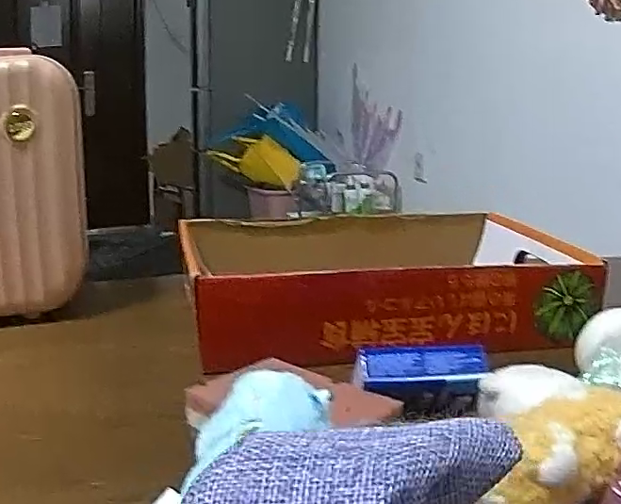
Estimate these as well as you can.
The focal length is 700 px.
Euclidean the spot at (415,1)–the spot at (204,208) (feet) = 5.1
the spot at (204,208) depth value (feet) = 10.8
range to the spot at (106,19) (feet) = 15.1
farther from camera (the spot at (374,119) vs the spot at (231,56)) = spot at (231,56)
estimated depth of the spot at (266,472) (feet) = 0.5
